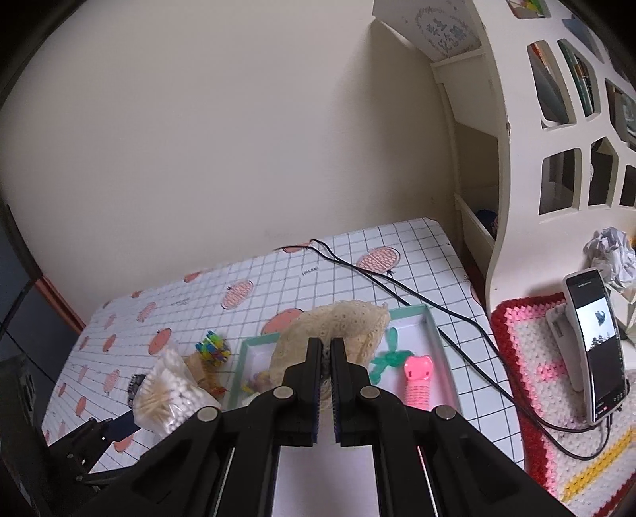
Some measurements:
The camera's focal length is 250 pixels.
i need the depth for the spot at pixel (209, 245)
approximately 59.1 centimeters
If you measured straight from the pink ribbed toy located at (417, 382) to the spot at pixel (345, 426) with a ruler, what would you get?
approximately 15.2 centimeters
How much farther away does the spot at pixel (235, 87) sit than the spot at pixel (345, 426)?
approximately 26.9 centimeters
